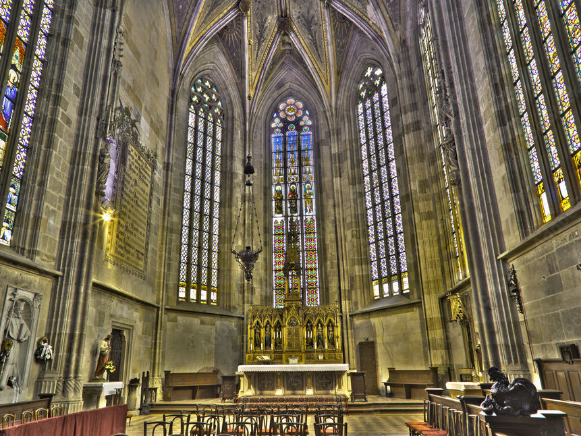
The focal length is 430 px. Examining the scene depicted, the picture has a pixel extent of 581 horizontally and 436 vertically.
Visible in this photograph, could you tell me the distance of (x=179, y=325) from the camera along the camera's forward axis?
15475mm

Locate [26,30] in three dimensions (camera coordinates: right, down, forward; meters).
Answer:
(-5.88, -4.19, 9.30)

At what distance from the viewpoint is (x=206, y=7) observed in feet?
58.8

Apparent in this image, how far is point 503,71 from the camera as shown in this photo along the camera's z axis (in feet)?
30.6

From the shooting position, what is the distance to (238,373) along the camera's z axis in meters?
13.9

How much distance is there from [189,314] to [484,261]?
1056 centimetres

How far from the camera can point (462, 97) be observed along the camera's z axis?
10608 millimetres

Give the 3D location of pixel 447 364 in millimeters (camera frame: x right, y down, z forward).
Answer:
(4884, 4591, 13610)

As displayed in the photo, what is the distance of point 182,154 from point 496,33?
11.9m

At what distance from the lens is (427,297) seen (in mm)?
14535

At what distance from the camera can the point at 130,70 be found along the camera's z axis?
514 inches

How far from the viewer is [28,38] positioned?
929 centimetres

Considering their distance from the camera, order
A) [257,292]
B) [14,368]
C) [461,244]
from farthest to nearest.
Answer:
[257,292]
[461,244]
[14,368]

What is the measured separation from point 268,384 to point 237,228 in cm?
726

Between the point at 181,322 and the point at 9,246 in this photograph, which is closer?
the point at 9,246

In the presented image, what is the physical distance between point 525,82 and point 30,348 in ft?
36.3

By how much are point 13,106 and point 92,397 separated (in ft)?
22.1

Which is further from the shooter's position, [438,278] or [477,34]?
[438,278]

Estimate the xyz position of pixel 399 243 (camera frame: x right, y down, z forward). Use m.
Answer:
(4.19, 1.00, 16.74)

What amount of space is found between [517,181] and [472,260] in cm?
207

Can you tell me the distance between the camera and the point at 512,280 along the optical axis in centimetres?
889

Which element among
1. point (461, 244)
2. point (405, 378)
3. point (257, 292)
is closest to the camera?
point (461, 244)
